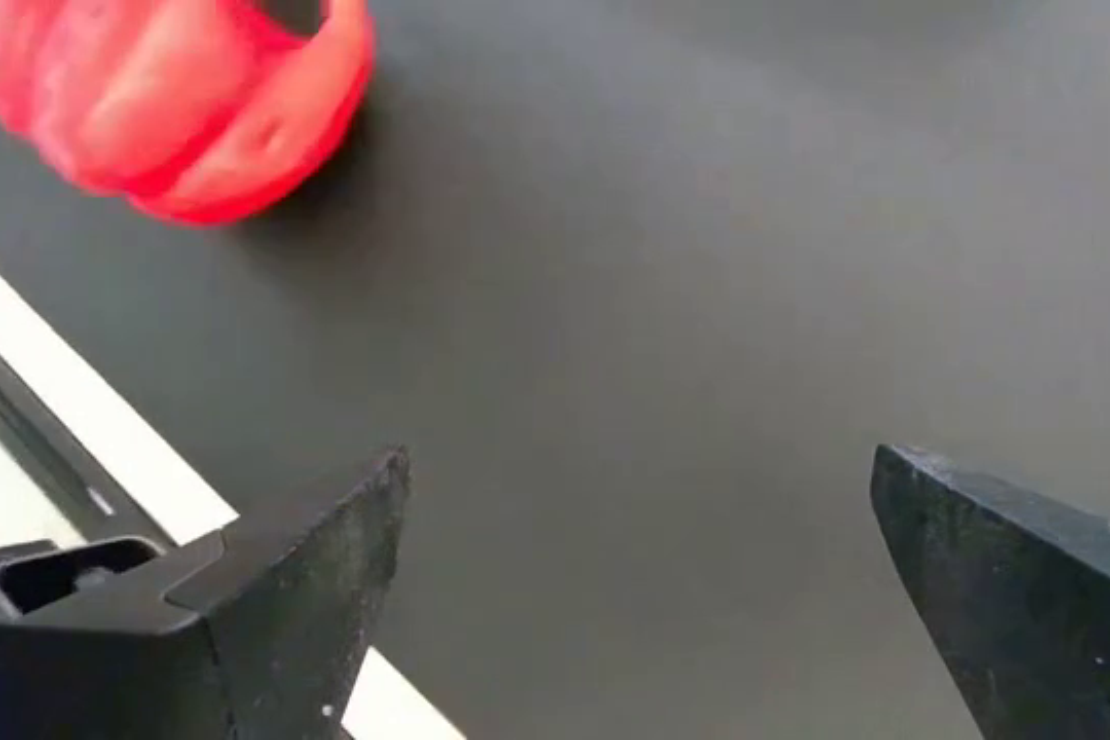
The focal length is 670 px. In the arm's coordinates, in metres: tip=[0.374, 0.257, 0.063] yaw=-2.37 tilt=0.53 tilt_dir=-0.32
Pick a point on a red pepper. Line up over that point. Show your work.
Red pepper: pixel (183, 105)
Going straight down, the gripper lands at: (709, 467)
Error right in the picture ≈ -0.111 m
Error up in the picture ≈ 0.083 m
Picture right, in the arm's axes = (cos(yaw), sin(yaw)) = (cos(-2.37), sin(-2.37)) = (-0.717, -0.697)
Picture up, in the arm's axes = (-sin(yaw), cos(yaw)) = (0.697, -0.717)
Move = error right × picture right + error up × picture up = -0.111 × (-0.717, -0.697) + 0.083 × (0.697, -0.717) = (0.137, 0.018) m
New position = tip + move = (0.374, 0.257) + (0.137, 0.018) = (0.511, 0.275) m
Length of the move = √(0.137² + 0.018²) = 0.138 m
Lined up already (within 0.02 m)? 0.138 ≥ 0.02, so no
